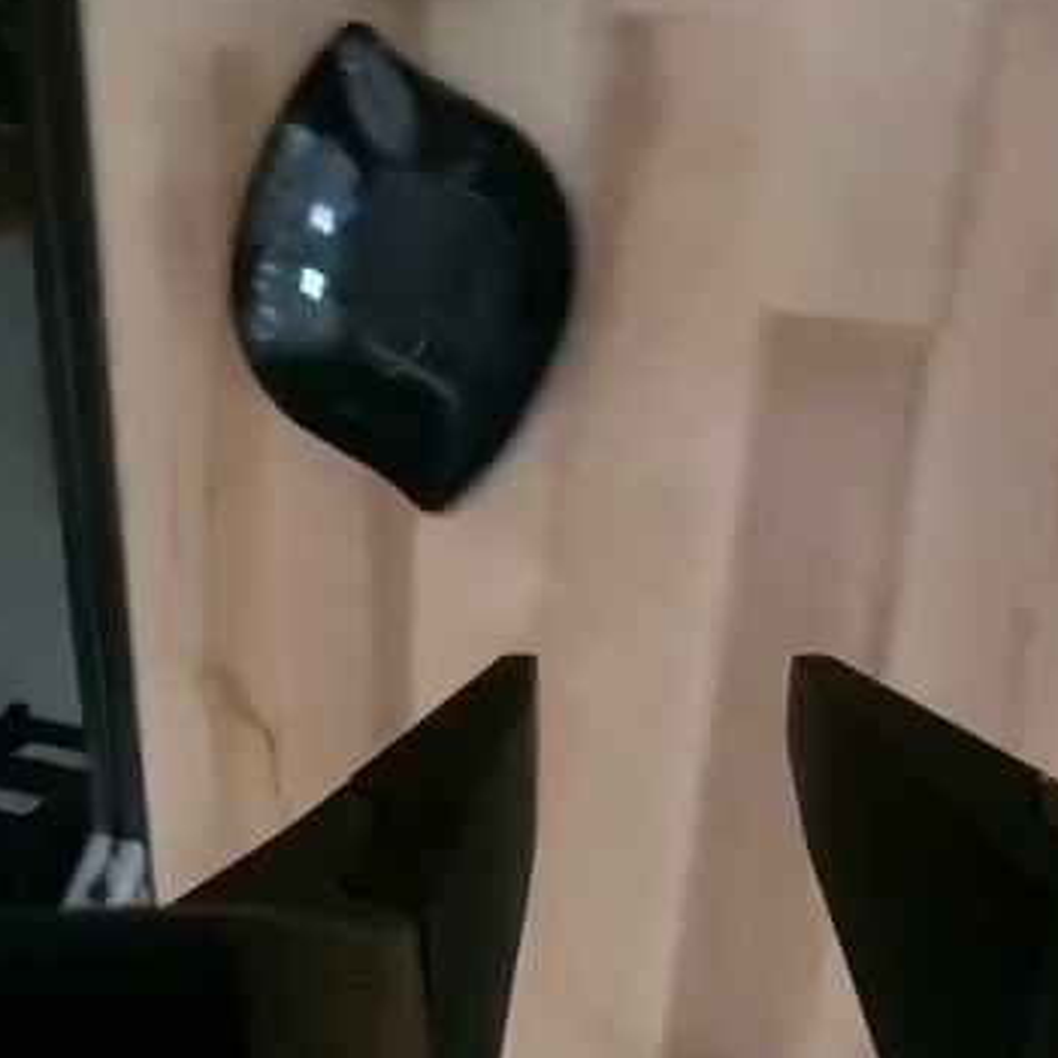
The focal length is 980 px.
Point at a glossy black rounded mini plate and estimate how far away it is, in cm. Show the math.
Location: (400, 261)
Edges: (293, 423), (501, 118)
Size in the image = √((501 - 293)² + (423 - 118)²) = 369 px
Physical size ≈ 8.7 cm
Depth = focal length · physical size / size in the image = 980 · 8.7 / 369 = 23.1 cm
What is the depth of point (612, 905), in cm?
29.4
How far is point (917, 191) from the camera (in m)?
0.219
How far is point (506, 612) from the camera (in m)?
0.273
